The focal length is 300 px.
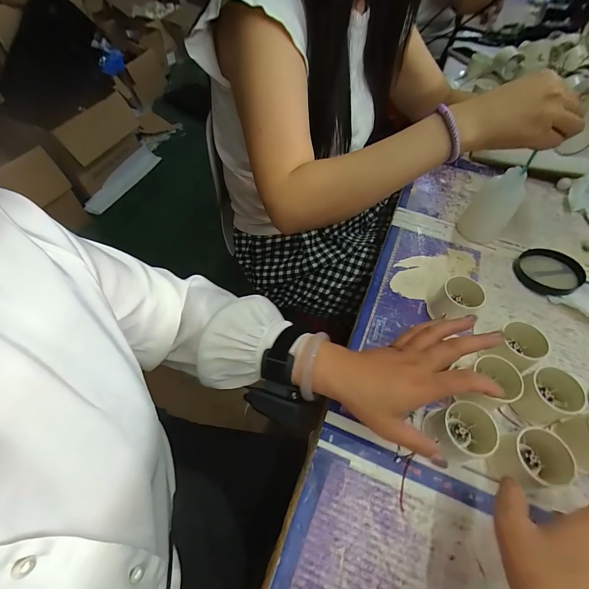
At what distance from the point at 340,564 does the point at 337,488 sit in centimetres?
5.8

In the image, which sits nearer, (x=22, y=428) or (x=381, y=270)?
(x=22, y=428)

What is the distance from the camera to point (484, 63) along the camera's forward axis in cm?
80.3

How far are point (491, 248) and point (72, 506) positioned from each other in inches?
22.81

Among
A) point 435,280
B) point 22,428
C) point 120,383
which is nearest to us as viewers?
point 22,428

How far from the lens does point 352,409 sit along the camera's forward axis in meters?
0.278

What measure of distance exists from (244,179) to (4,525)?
0.507m

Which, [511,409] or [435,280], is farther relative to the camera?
[435,280]

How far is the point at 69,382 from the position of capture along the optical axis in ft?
0.639

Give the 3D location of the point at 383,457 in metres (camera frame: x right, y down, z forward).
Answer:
(0.094, 0.172, 0.314)

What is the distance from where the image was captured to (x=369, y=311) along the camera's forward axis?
1.365 ft

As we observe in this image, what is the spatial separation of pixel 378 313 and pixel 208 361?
0.764 ft

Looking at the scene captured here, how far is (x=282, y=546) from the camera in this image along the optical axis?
27.3 centimetres

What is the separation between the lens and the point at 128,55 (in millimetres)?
1632

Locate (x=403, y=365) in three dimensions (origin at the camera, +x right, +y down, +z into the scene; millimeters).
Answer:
(102, 67, 280)

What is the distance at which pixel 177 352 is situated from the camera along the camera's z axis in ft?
1.151

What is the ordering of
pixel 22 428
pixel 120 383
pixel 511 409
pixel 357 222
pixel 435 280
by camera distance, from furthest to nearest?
pixel 357 222, pixel 435 280, pixel 511 409, pixel 120 383, pixel 22 428

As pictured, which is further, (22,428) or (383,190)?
(383,190)

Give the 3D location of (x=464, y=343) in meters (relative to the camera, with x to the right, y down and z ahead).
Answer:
(0.161, 0.046, 0.282)

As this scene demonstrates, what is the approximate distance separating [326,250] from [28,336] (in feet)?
1.555

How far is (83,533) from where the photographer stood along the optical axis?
0.179 m

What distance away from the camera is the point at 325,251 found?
586mm

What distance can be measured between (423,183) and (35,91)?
5.040 ft
